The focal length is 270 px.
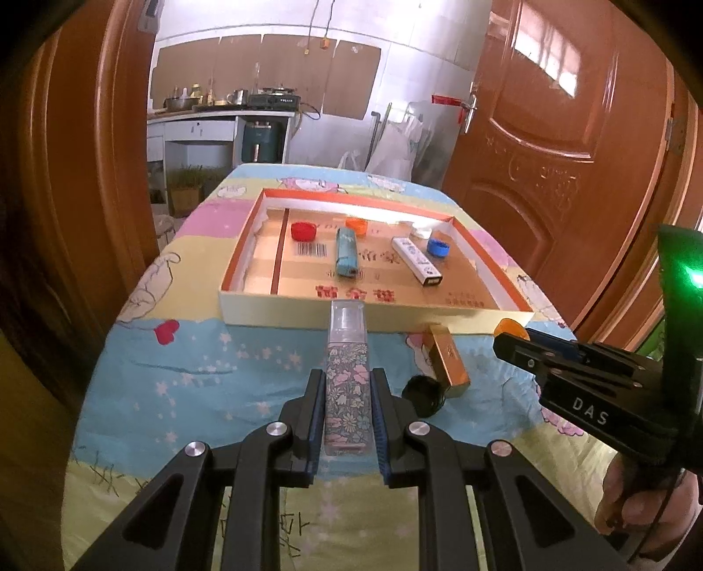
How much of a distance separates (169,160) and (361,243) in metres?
1.803

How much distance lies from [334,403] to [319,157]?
6.960 feet

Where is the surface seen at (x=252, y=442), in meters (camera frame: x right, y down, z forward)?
(-0.028, 0.039, 0.067)

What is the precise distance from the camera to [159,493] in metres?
0.042

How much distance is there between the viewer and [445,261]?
331 millimetres

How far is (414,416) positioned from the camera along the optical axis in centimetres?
8.6

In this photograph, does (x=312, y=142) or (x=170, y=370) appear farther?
(x=312, y=142)

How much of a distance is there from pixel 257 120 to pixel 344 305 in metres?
1.741

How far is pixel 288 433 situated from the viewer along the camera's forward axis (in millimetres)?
73

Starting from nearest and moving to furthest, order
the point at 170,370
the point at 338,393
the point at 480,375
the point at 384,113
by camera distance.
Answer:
the point at 338,393
the point at 170,370
the point at 480,375
the point at 384,113

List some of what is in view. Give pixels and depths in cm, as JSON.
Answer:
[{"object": "floral bottle", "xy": [345, 395], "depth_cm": 10.9}, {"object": "table", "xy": [183, 395], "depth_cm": 14.3}]

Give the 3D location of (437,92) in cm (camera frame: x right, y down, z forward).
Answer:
(71.8, -174.9, 158.4)

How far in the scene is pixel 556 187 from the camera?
0.509 meters

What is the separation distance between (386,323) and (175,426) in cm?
17.1

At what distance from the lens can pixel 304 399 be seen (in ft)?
0.309

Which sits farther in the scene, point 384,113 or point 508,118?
point 384,113

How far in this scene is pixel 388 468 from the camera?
6.6cm

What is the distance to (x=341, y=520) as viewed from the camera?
0.367ft
